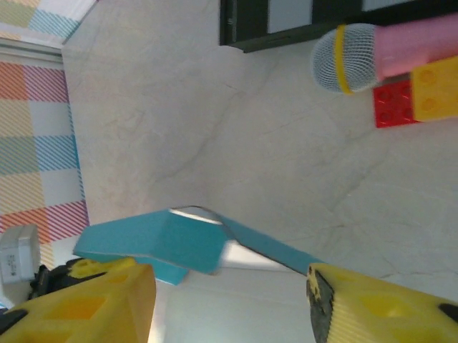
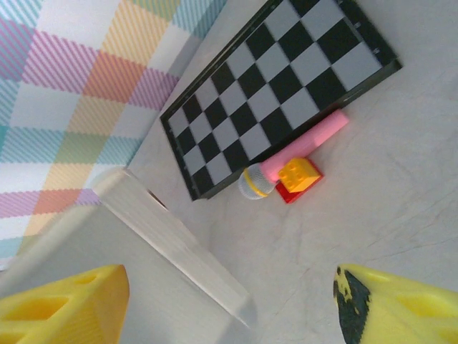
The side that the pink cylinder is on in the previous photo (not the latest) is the right.
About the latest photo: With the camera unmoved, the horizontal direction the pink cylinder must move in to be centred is left.
